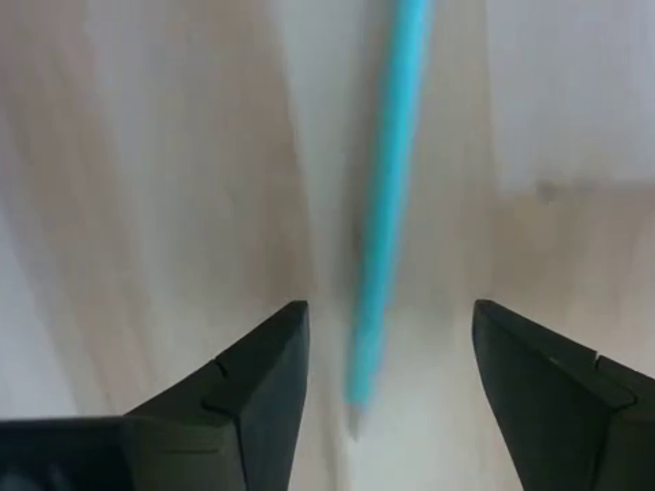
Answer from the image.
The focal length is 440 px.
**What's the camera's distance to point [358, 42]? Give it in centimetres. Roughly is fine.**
10

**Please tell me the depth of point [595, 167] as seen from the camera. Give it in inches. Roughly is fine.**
4

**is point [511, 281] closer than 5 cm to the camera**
Nope.

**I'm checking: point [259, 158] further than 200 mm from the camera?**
Nope.

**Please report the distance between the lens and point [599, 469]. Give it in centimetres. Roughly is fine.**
6

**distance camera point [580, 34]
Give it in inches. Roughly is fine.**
4

